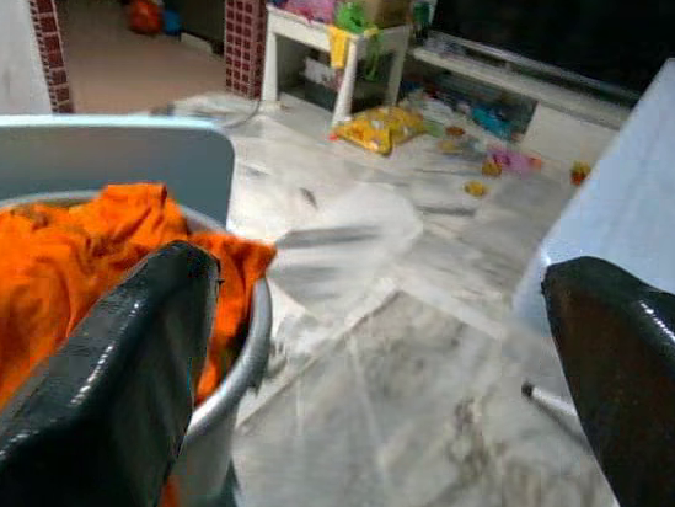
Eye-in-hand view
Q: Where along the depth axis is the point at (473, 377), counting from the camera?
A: 1.119 m
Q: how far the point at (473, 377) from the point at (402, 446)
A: 0.255 m
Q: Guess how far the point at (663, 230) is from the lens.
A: 0.323 m
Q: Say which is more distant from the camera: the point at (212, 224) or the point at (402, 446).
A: the point at (402, 446)
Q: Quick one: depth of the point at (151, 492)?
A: 0.073 m
